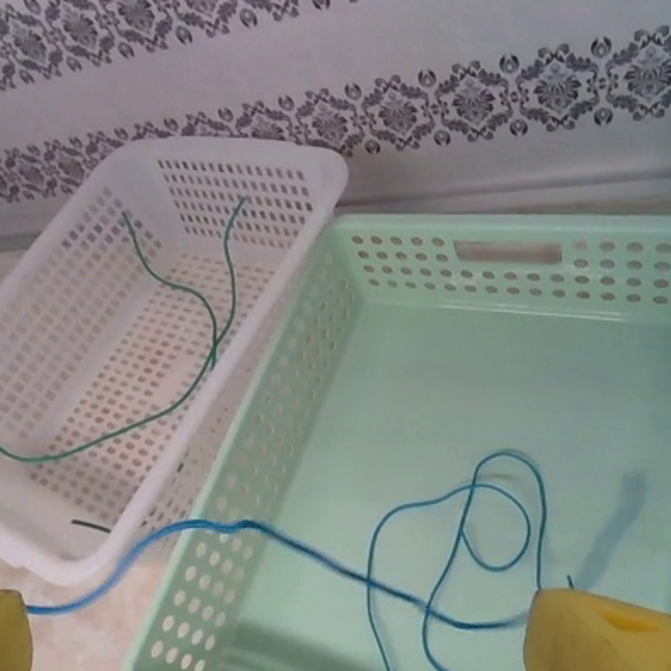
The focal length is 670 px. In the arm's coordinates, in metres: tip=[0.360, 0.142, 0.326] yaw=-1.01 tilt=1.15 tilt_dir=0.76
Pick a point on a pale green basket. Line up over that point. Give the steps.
Pale green basket: at (441, 341)
Spot straight below the gripper: below the image
Error right in the image ≈ 0.002 m
Error up in the image ≈ 0.283 m
Image right, in the arm's axes = (cos(yaw), sin(yaw)) = (cos(-1.01), sin(-1.01)) = (0.532, -0.847)
Image up, in the arm's axes = (-sin(yaw), cos(yaw)) = (0.847, 0.532)
Move = error right × image right + error up × image up = 0.002 × (0.532, -0.847) + 0.283 × (0.847, 0.532) = (0.241, 0.149) m
New position = tip + move = (0.360, 0.142) + (0.241, 0.149) = (0.601, 0.291) m
Distance to move = √(0.241² + 0.149²) = 0.283 m
Lined up before moving (within 0.02 m)? 0.283 ≥ 0.02, so no
